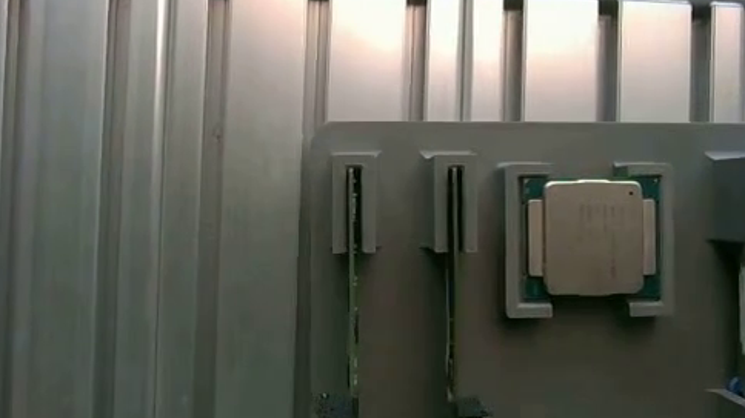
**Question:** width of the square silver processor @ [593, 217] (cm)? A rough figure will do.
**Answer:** about 4 cm

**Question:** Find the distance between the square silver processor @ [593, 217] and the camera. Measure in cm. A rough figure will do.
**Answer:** about 23 cm

